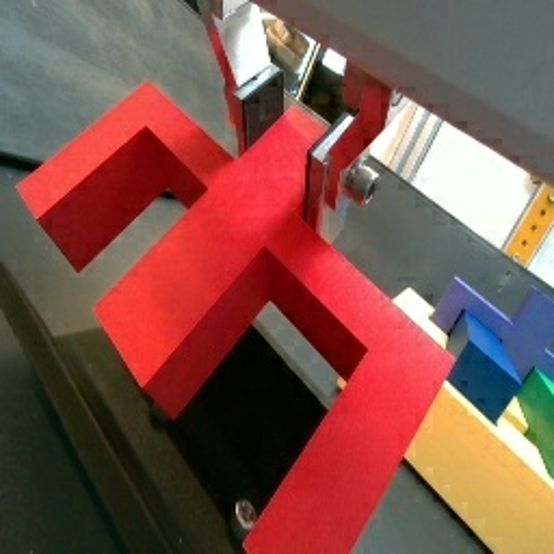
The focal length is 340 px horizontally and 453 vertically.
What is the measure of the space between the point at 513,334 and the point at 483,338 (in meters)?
0.094

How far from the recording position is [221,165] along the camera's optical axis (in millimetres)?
131

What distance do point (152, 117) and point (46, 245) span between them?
109mm

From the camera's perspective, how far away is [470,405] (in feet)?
0.752

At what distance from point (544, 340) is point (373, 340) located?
1.064ft

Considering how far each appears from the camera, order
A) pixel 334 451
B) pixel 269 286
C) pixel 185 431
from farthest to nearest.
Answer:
pixel 185 431, pixel 269 286, pixel 334 451

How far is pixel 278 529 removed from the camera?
8.0cm

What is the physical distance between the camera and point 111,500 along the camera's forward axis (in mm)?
83

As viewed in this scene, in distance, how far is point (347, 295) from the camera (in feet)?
0.345

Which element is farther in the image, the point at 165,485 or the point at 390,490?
the point at 390,490

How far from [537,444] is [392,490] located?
0.125 metres

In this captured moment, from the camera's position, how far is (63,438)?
12.7 centimetres

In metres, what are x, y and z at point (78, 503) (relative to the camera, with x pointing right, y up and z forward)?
(-0.066, -0.058, 0.115)

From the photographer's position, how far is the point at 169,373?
104mm

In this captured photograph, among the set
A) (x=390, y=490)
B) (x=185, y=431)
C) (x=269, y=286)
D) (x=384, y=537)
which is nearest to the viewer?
(x=269, y=286)

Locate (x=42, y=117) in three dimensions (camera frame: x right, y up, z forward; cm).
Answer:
(-17.4, 9.0, 25.4)

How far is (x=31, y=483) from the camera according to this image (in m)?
0.111

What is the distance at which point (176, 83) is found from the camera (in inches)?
15.82

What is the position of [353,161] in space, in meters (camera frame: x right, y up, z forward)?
(0.027, 0.028, 0.108)

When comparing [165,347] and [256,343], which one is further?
[256,343]

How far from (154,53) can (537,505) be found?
450 millimetres

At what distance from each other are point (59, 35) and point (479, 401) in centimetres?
38.8

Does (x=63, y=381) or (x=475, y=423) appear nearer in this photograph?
(x=63, y=381)
